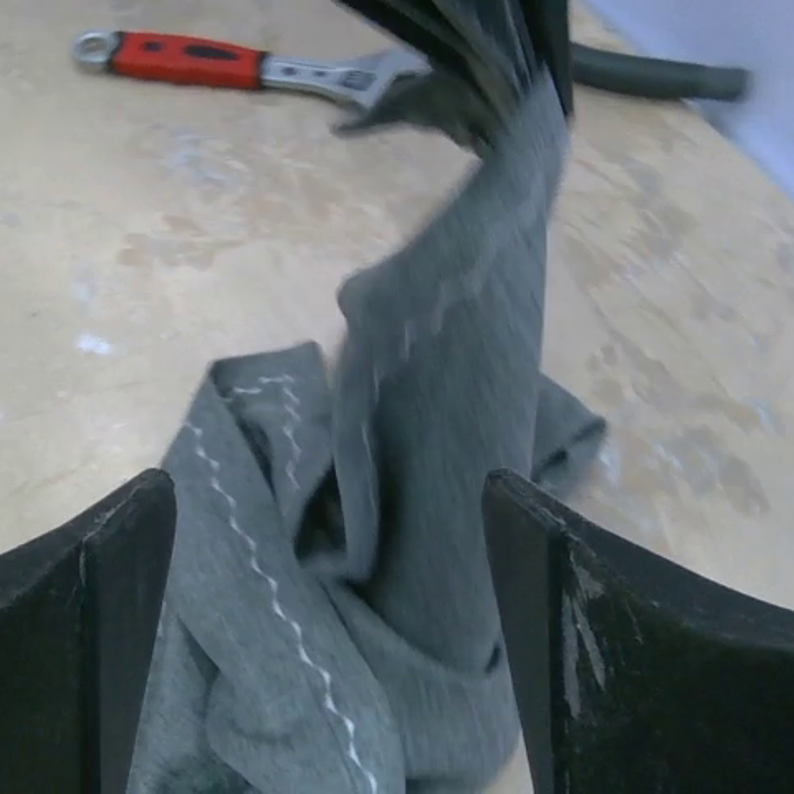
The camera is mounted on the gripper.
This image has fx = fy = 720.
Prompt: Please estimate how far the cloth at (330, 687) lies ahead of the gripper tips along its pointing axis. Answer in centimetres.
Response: 1.2 centimetres.

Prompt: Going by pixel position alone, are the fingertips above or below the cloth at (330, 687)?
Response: Above.

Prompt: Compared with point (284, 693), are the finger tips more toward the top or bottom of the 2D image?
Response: Top.

